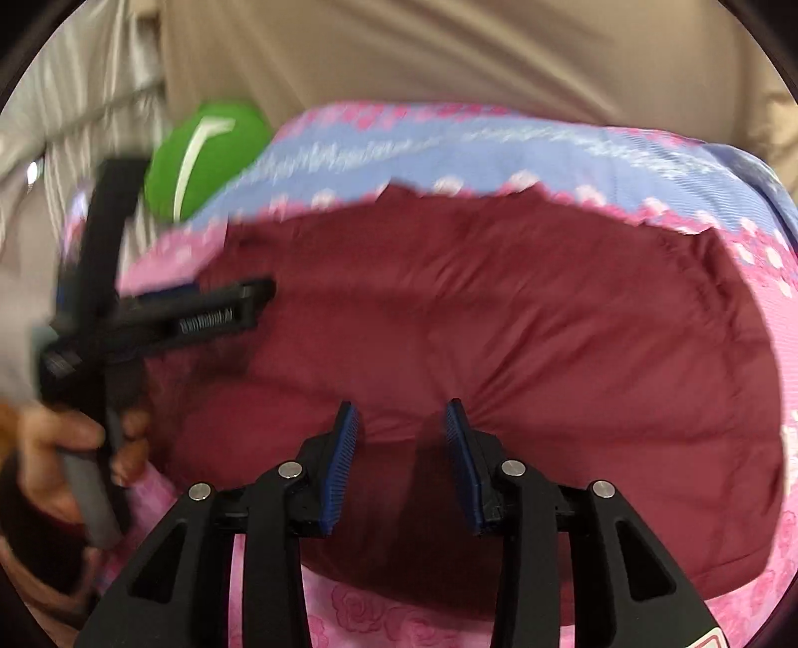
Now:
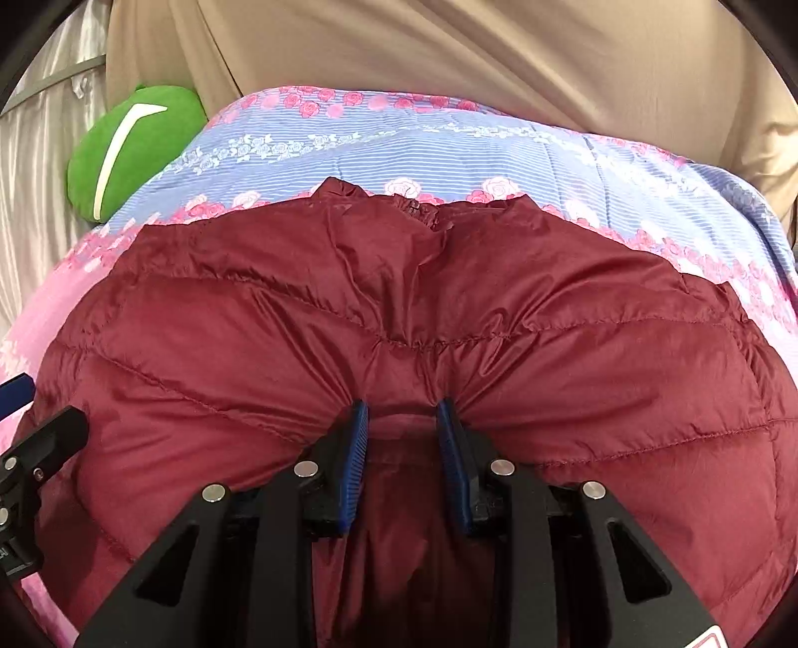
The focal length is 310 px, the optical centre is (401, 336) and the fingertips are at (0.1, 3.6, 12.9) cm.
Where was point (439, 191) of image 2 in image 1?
[476, 187]
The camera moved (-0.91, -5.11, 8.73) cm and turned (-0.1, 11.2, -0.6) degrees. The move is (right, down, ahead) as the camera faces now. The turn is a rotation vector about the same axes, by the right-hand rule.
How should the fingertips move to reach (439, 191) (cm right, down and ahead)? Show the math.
In image 1: (476, 187)
Lens distortion: too large to triangulate
Depth by eye ≈ 30.2 cm
Right of the camera ≈ 4.1 cm
Down from the camera ≈ -15.4 cm
From the fingertips = (right, down, depth) − fingertips = (4.1, -15.4, 30.2) − (0.1, 3.6, 12.9) = (4.0, -19.0, 17.3) cm
If I closed now, would that point be between the fingertips? no
